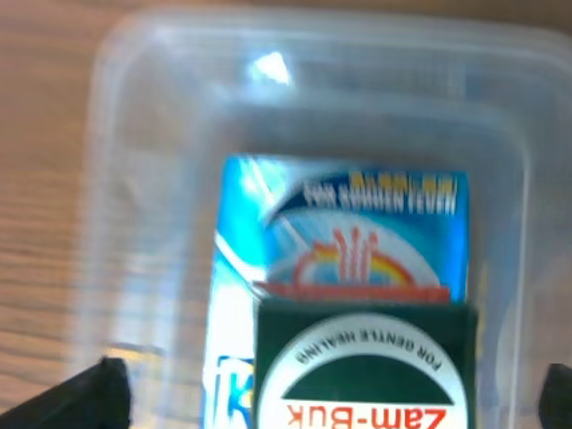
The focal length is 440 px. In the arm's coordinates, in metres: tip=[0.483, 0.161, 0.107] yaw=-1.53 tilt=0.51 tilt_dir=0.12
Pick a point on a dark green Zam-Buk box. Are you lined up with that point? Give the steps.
Dark green Zam-Buk box: pixel (362, 412)
Where the gripper would land: (341, 350)
Error right in the picture ≈ 0.007 m
Error up in the picture ≈ -0.020 m
Picture right, in the arm's axes = (cos(yaw), sin(yaw)) = (cos(-1.53), sin(-1.53)) = (0.041, -0.999)
Picture up, in the arm's axes = (-sin(yaw), cos(yaw)) = (0.999, 0.041)
Move = error right × picture right + error up × picture up = 0.007 × (0.041, -0.999) + (-0.020) × (0.999, 0.041) = (-0.020, -0.008) m
Target = tip + move = (0.483, 0.161) + (-0.020, -0.008) = (0.463, 0.153) m
Length of the move = √((-0.020)² + (-0.008)²) = 0.022 m
Lined up (within 0.02 m)? 0.022 ≥ 0.02, so no
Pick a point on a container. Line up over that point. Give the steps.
Container: pixel (405, 92)
Where the gripper would land: (341, 350)
Error right in the picture ≈ 0.029 m
Error up in the picture ≈ 0.116 m
Picture right, in the arm's axes = (cos(yaw), sin(yaw)) = (cos(-1.53), sin(-1.53)) = (0.041, -0.999)
Picture up, in the arm's axes = (-sin(yaw), cos(yaw)) = (0.999, 0.041)
Move = error right × picture right + error up × picture up = 0.029 × (0.041, -0.999) + 0.116 × (0.999, 0.041) = (0.117, -0.024) m
Target = tip + move = (0.483, 0.161) + (0.117, -0.024) = (0.600, 0.137) m
Length of the move = √(0.117² + (-0.024)²) = 0.119 m
Lined up already (within 0.02 m)? 0.119 ≥ 0.02, so no
